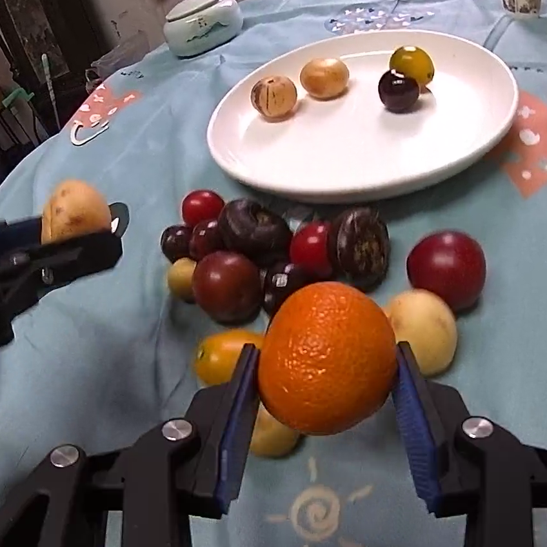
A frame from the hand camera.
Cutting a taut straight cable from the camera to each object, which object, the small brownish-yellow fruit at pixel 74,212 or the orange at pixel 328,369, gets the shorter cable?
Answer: The orange.
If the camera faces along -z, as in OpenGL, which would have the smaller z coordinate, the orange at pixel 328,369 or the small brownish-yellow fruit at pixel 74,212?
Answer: The small brownish-yellow fruit.
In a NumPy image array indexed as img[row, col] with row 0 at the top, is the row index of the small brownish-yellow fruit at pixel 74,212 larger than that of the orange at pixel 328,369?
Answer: No.
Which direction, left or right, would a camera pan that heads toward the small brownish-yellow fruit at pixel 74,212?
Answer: Left.
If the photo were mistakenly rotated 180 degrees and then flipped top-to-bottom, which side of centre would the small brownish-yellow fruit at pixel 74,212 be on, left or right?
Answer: Right.
